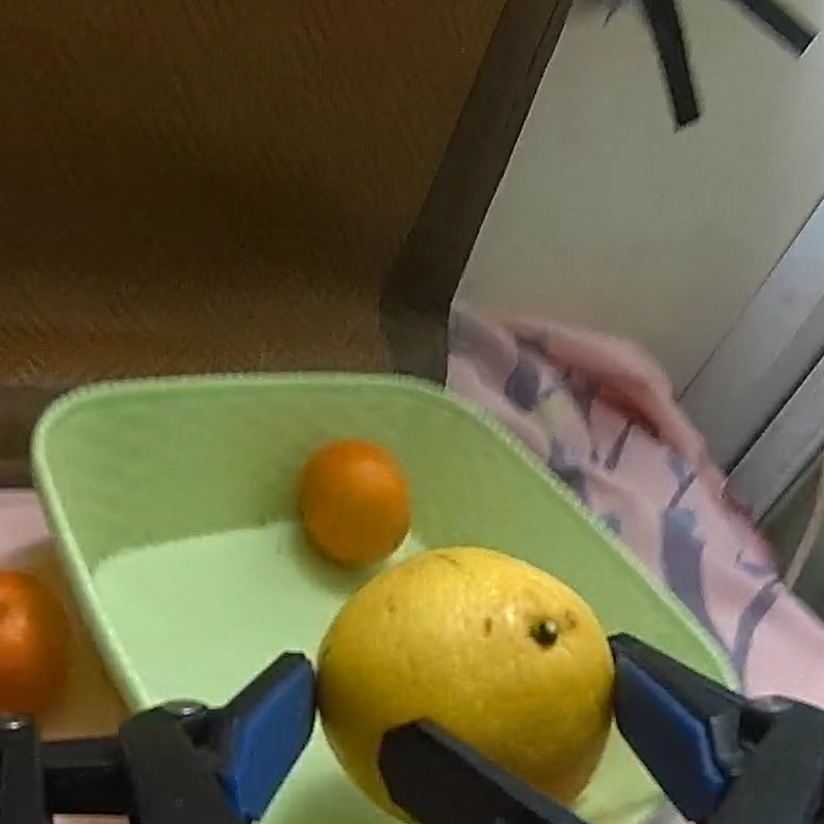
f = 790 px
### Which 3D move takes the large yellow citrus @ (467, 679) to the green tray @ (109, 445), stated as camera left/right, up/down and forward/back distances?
left: 0.104 metres; up: 0.043 metres; forward: 0.081 metres

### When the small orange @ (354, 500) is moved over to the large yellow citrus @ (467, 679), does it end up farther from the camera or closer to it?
closer

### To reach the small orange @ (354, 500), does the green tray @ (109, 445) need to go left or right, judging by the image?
right

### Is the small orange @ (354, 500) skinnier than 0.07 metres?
yes

